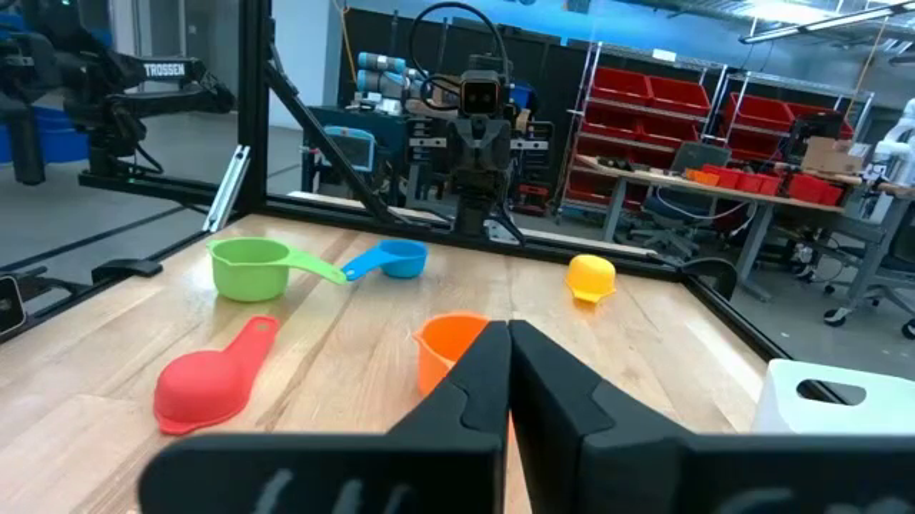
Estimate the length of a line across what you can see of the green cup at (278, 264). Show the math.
Physical span ≈ 10.3 cm
Edge pixels: (214, 274), (320, 259)
Span in the image = √((320 - 214)² + (274 - 259)²) = 107 px
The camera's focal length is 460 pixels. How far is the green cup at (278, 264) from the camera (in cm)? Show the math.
Depth = focal length × physical span / span in the image = 460 × 10.3 / 107 = 44.3 cm
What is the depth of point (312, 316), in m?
0.468
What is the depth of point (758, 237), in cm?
336.4
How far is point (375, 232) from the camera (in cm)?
74.4
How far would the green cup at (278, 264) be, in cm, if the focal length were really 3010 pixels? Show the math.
Depth = focal length × physical span / span in the image = 3010 × 10.3 / 107 = 289.7 cm
